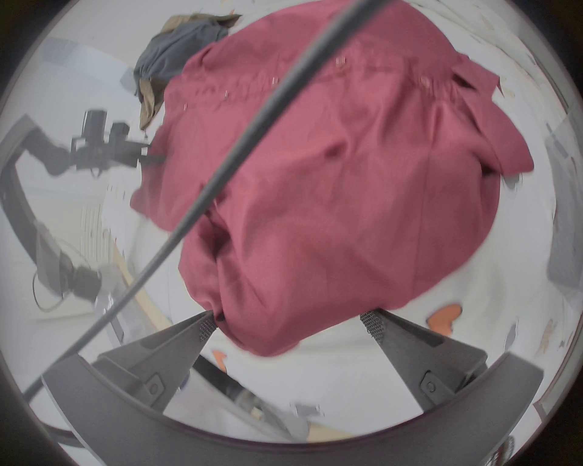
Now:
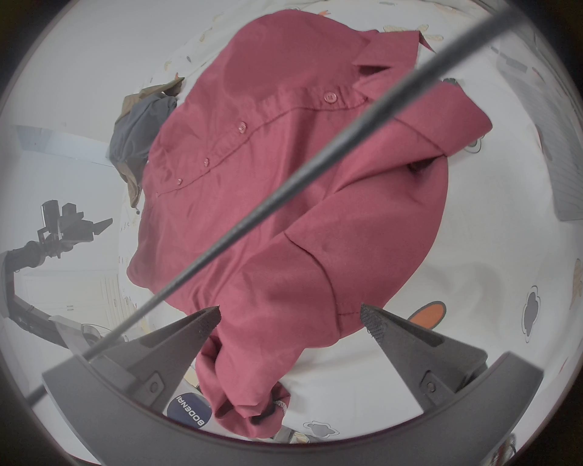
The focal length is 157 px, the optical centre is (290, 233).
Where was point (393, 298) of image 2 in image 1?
[432, 289]
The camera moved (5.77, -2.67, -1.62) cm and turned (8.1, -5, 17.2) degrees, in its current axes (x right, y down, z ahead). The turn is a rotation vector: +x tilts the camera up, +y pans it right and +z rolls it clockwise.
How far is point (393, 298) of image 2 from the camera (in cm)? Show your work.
Same point in image 1: (432, 289)
Lens distortion: too large to triangulate
Depth by eye: about 9.7 cm
